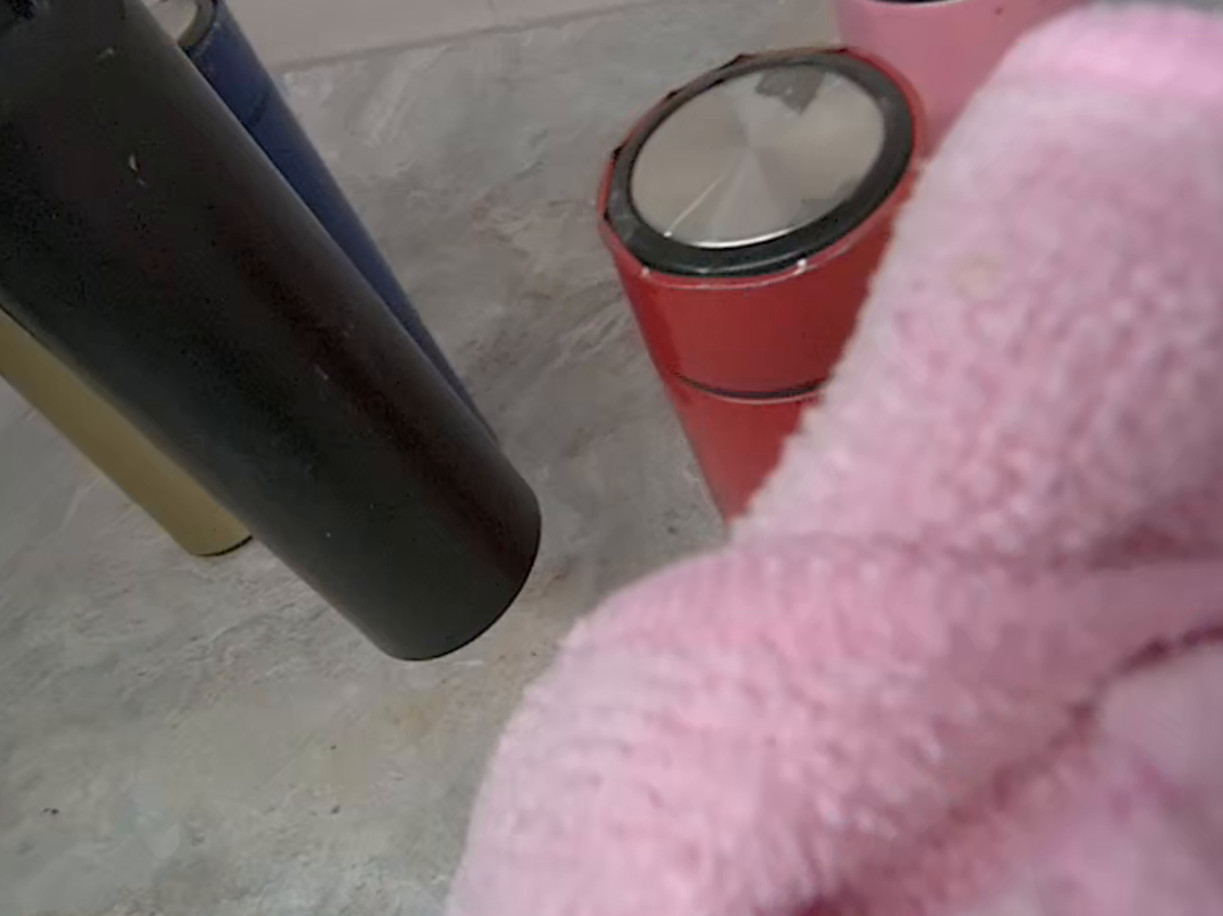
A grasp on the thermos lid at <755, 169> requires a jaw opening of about 5.9 cm.
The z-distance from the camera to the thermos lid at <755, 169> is 20.2 cm.
